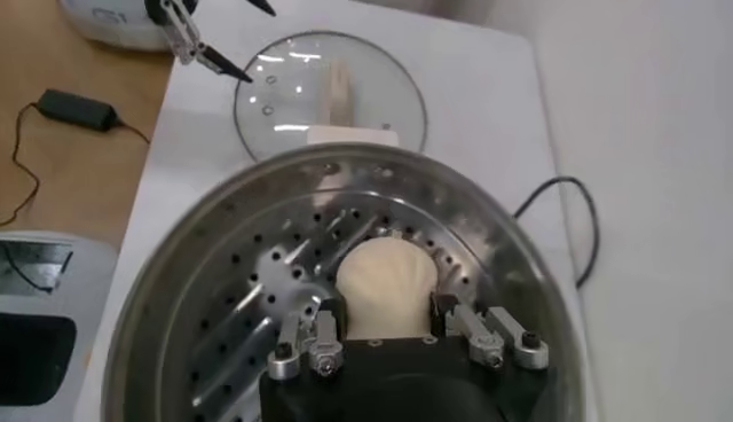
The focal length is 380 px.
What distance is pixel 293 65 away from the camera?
566 mm

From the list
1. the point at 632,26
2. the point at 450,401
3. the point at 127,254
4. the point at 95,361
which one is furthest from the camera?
the point at 632,26

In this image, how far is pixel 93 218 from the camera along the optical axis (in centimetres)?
112.5

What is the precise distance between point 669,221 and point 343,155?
1.241 feet

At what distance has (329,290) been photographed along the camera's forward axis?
12.44 inches

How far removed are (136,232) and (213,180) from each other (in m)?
0.11

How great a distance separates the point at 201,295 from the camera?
0.939 ft

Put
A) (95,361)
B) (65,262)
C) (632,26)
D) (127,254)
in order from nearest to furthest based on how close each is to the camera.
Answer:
1. (95,361)
2. (127,254)
3. (632,26)
4. (65,262)

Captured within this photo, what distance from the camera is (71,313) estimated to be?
815 millimetres

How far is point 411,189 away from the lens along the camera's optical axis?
1.045 feet

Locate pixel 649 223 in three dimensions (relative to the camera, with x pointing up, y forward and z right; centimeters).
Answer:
(-0.6, 43.7, 32.8)

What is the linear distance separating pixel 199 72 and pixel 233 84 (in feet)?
0.16

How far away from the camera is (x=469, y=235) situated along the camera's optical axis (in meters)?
0.31

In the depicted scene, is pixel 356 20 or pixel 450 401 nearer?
pixel 450 401

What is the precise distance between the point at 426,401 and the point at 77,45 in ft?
5.81

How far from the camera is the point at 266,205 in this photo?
12.38 inches

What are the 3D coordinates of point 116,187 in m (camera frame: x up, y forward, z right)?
(0.096, 1.177, -0.798)

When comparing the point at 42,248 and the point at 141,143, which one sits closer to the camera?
the point at 42,248

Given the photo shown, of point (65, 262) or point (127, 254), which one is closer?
point (127, 254)

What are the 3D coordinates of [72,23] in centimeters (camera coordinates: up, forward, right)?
(70.4, 135.4, -107.7)

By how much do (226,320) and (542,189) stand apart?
1.615 ft

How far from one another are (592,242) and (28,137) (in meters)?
1.56

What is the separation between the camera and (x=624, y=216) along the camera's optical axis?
47.2 centimetres
